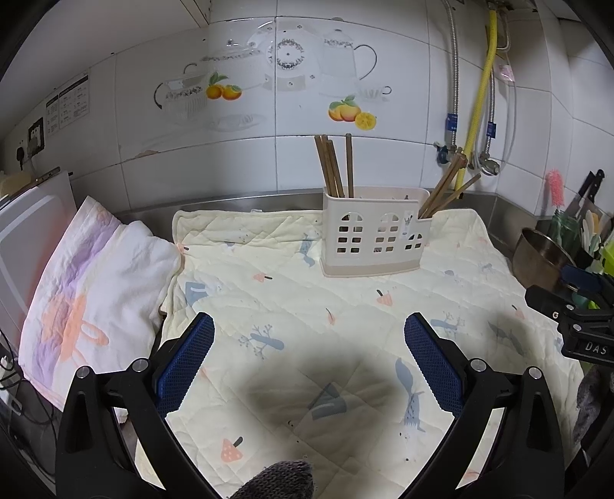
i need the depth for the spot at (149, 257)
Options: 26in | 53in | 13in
13in
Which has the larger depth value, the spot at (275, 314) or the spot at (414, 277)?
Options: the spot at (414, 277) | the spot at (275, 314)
the spot at (414, 277)
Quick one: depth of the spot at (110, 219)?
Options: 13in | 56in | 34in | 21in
13in
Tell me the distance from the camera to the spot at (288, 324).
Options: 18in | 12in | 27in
12in
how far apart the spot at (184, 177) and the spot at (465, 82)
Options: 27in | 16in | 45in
27in
